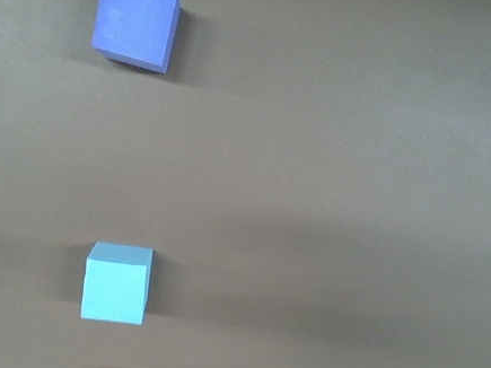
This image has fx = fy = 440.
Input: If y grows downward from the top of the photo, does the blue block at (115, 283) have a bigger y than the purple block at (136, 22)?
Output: yes
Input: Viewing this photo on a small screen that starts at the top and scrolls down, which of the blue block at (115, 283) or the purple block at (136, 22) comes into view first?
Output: the purple block
